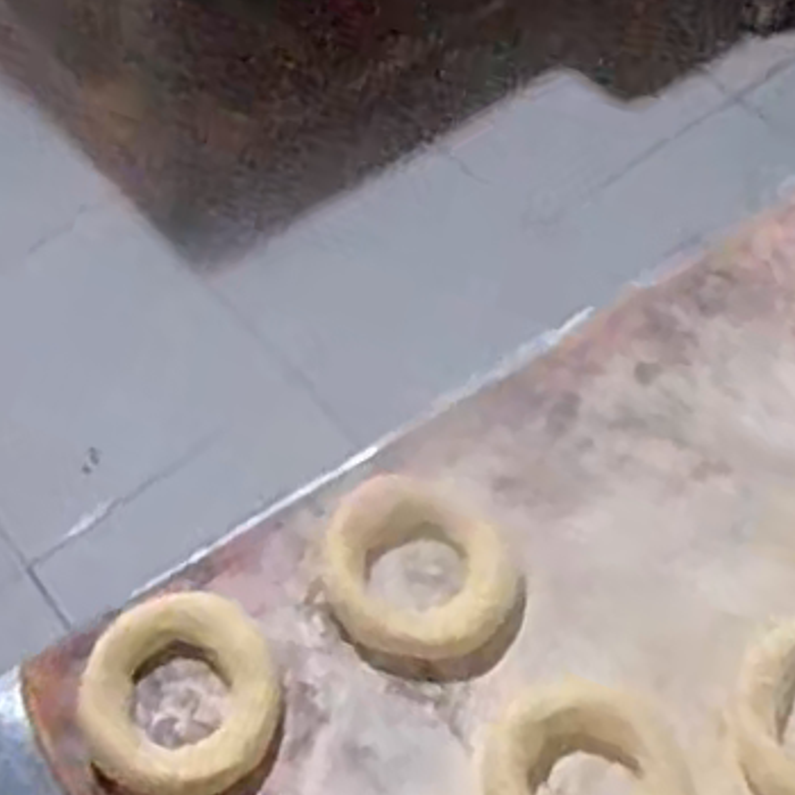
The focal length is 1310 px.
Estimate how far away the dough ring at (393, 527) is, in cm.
51.8
